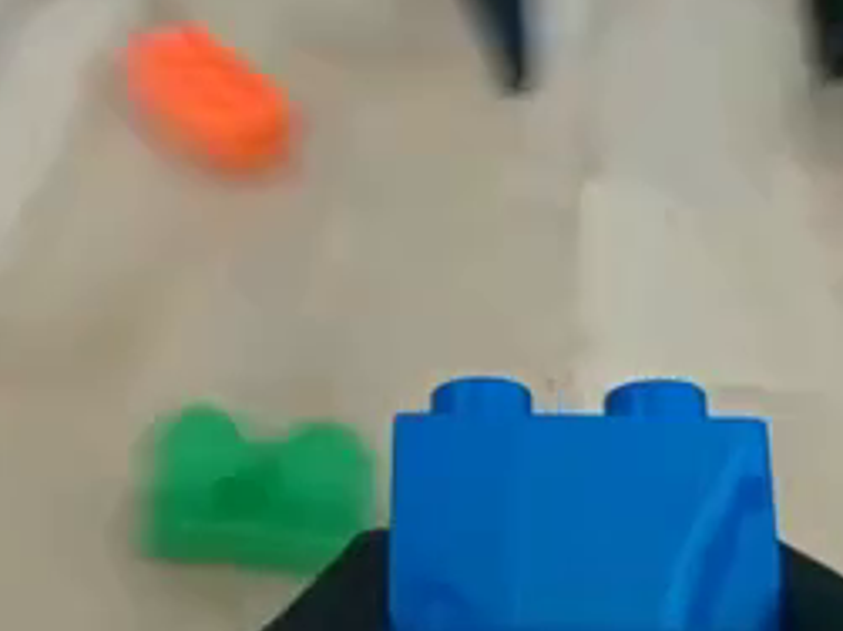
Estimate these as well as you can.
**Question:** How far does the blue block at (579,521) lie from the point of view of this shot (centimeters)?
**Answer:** 8.3 centimeters, roughly.

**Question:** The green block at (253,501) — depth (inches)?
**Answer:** That's 11.2 inches.

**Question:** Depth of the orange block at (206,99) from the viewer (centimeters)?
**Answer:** I'd say 39.1 centimeters.

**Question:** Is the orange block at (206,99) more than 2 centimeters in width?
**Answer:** yes

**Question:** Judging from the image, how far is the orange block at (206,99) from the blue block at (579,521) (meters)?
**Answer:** It comes to 0.344 meters.

